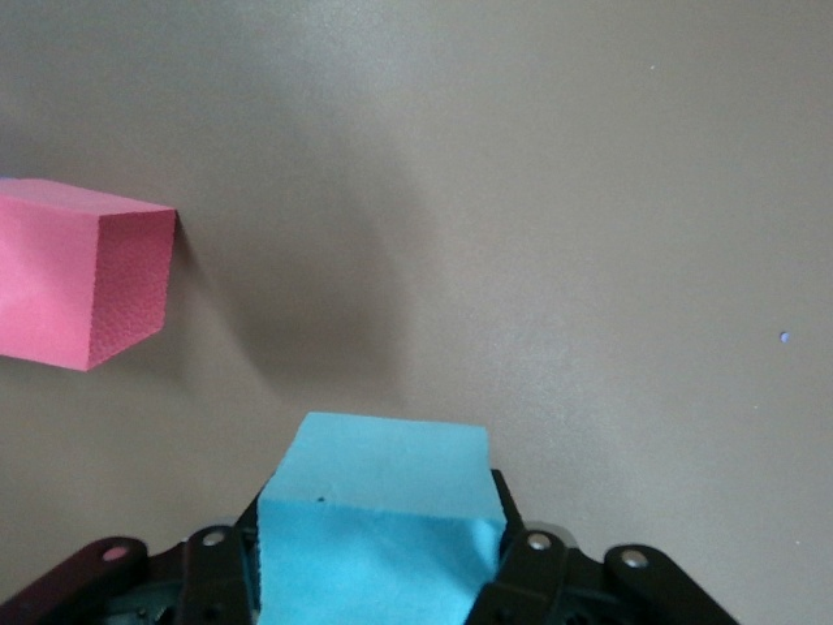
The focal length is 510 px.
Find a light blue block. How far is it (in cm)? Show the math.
Position in the image: (380, 513)
Edge pixels: (259, 518), (504, 518)
Apparent size = 504 − 259 = 245 px
True size ≈ 5.8 cm
Distance from the camera = focal length × true size ÷ apparent size = 510 × 5.8 ÷ 245 = 12.1 cm
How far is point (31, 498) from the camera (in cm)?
26.4
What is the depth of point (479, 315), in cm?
24.9
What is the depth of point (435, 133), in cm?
22.6
